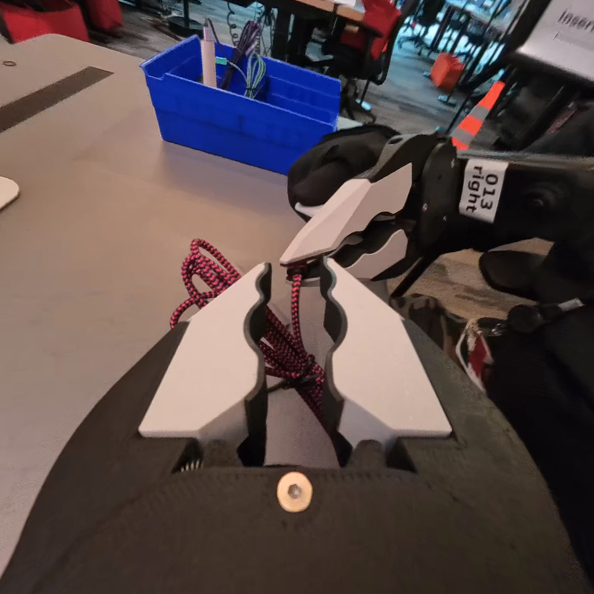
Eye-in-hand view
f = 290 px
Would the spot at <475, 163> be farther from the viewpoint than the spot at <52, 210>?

no

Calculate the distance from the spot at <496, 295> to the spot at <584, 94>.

about 1401 millimeters

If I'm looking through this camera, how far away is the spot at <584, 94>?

about 415 millimeters

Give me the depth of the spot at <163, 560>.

about 42 millimeters

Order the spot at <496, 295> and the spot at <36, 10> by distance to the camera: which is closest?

the spot at <496, 295>

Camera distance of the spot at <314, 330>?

about 320 millimeters

